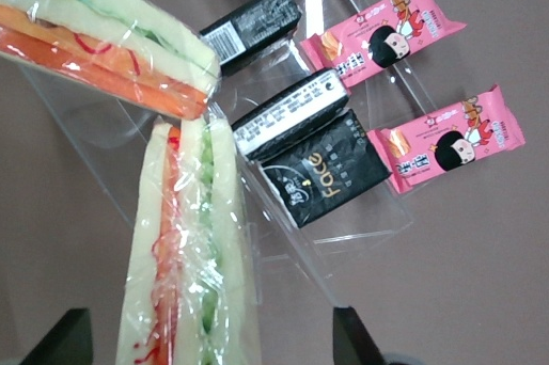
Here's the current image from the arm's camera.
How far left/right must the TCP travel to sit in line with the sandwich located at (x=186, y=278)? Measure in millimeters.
left by 13 millimeters
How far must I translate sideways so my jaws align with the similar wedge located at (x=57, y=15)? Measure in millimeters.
left by 67 millimeters
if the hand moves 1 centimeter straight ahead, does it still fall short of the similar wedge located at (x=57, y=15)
yes
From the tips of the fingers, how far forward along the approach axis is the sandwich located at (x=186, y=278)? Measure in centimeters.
1.5 centimeters
